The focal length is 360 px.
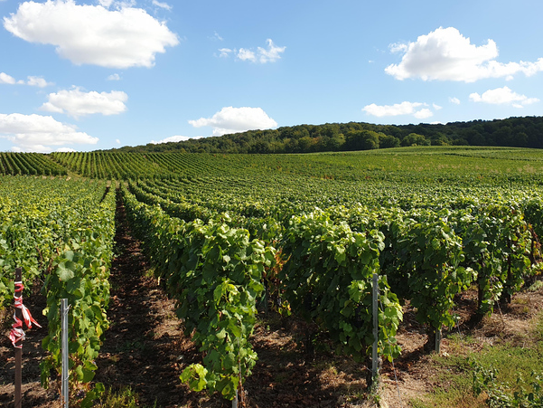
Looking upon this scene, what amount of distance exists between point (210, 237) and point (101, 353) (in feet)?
10.7

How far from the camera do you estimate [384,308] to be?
456 centimetres

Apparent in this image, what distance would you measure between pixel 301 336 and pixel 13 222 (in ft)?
27.3

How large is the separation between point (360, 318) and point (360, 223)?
2.60 metres

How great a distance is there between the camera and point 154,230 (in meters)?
10.3

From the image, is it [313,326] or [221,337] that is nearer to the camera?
[221,337]

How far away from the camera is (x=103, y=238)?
837 centimetres

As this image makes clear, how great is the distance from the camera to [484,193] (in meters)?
17.3

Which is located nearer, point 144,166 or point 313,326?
point 313,326

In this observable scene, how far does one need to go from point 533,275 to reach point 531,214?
4.89 feet

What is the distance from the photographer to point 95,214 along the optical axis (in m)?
10.9

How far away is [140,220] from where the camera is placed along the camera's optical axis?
15.4 metres

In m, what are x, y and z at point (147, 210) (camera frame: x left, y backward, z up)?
(4.76, -14.30, -0.26)

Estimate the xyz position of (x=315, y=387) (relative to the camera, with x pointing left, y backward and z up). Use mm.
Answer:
(-610, -4863, -2512)

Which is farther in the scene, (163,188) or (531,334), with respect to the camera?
(163,188)

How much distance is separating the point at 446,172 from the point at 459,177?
384 inches

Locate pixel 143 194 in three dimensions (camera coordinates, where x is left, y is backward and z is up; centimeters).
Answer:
(1256, -3647, 94)

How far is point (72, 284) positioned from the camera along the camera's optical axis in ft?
14.0

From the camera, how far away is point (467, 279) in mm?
5377

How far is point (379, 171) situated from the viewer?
2165 inches

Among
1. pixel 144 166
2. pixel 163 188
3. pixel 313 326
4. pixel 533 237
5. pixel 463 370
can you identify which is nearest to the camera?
pixel 463 370

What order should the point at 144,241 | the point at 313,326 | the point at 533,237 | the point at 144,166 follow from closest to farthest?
the point at 313,326 → the point at 533,237 → the point at 144,241 → the point at 144,166

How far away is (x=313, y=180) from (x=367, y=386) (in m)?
39.2
